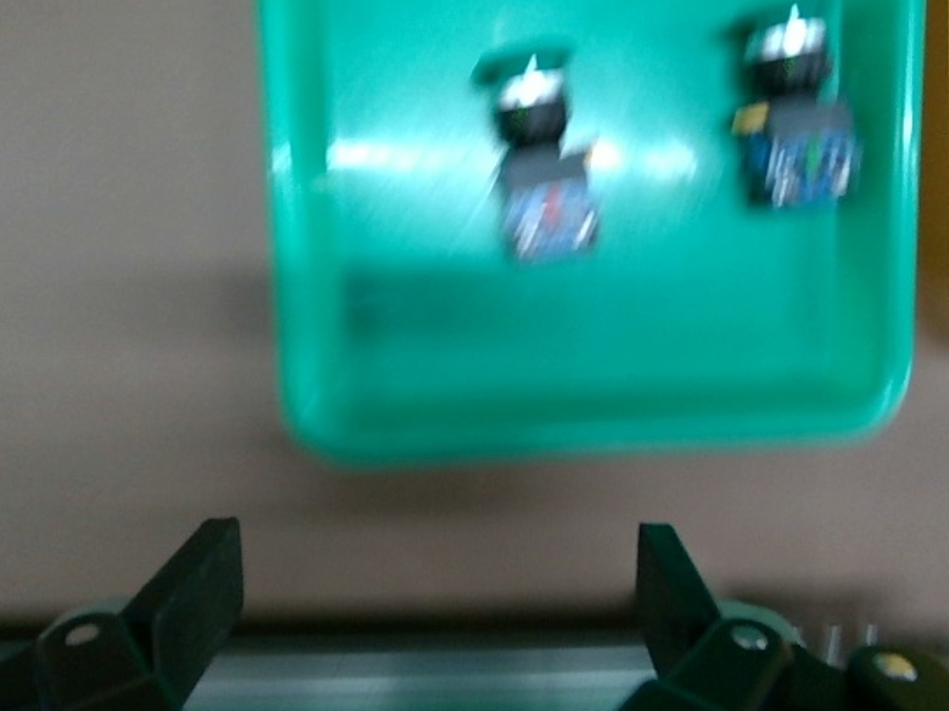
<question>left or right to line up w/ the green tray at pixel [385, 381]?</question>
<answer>Left</answer>
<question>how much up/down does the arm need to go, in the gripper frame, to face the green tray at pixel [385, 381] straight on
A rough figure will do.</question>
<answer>Up 1 cm</answer>
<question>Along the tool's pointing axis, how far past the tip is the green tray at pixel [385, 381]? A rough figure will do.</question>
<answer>About 12 cm</answer>
